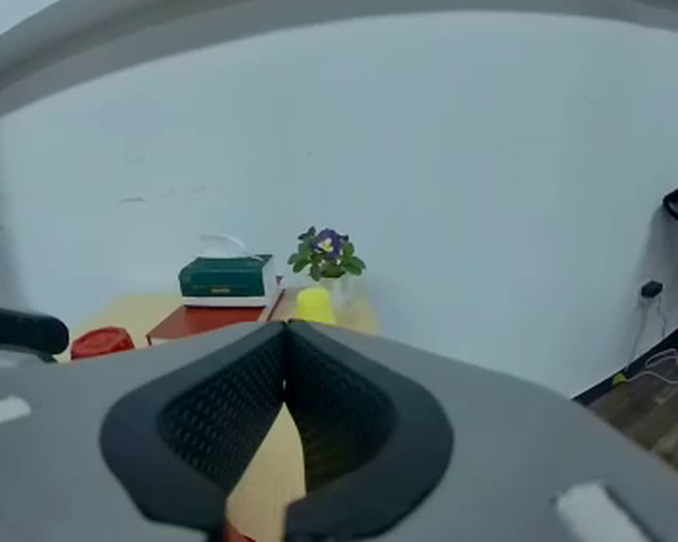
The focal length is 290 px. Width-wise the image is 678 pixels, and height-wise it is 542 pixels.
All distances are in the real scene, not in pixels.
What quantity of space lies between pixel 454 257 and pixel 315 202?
361 mm

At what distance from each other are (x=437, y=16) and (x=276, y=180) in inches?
22.02

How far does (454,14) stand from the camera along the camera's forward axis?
504mm

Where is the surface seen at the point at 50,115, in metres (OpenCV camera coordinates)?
(-0.794, -0.369, 0.476)

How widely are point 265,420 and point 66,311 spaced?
3.192 ft

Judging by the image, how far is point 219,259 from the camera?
493 millimetres

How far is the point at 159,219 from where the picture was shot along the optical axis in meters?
0.607

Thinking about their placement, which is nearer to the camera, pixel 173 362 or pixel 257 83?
pixel 173 362

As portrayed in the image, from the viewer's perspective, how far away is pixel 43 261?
618 mm

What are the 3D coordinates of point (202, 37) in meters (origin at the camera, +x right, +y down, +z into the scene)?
(-0.309, -0.524, 0.467)

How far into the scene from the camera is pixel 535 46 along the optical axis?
54.6cm

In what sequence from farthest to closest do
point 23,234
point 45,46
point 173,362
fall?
point 23,234, point 45,46, point 173,362

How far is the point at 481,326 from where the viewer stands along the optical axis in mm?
776

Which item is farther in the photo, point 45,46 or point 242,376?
point 45,46

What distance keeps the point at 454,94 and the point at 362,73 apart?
0.224 meters

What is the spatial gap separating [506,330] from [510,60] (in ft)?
2.304

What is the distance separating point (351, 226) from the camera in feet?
2.136

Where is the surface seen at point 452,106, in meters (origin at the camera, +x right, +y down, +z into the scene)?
(0.277, -0.358, 0.581)

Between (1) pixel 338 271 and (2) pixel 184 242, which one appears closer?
(1) pixel 338 271

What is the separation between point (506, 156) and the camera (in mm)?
632

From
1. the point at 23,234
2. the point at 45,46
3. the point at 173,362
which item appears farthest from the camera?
the point at 23,234

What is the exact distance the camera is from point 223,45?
481 mm

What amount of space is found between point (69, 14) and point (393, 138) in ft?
2.820
